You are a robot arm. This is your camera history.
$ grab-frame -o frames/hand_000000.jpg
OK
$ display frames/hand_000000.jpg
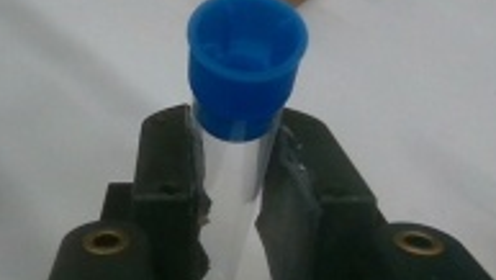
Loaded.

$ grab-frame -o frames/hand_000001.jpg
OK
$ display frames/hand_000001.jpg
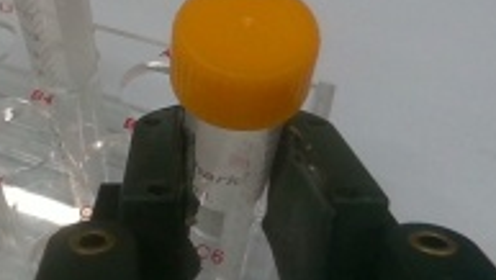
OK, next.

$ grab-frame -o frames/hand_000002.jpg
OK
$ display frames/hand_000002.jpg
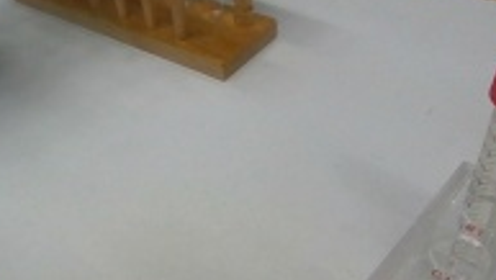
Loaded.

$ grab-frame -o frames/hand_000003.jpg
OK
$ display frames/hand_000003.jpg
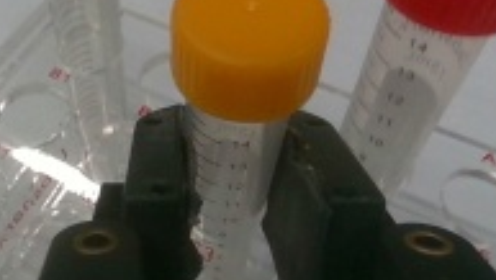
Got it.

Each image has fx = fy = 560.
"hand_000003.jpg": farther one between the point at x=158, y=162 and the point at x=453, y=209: The point at x=453, y=209.
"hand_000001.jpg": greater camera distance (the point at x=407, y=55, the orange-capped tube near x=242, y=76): The point at x=407, y=55.
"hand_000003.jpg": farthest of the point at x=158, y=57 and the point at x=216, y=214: The point at x=158, y=57.
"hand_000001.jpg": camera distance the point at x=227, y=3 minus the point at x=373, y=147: -15.6 cm.
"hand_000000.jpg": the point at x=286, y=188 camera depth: 8.9 cm.
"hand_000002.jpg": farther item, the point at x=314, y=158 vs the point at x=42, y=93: The point at x=42, y=93.
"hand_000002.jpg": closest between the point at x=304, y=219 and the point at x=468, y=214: The point at x=468, y=214.
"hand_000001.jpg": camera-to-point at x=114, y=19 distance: 24.1 cm.
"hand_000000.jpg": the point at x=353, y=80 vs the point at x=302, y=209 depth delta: 23.8 cm.
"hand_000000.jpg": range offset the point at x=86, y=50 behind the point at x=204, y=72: 24.0 cm.
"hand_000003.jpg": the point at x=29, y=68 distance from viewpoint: 21.5 cm.
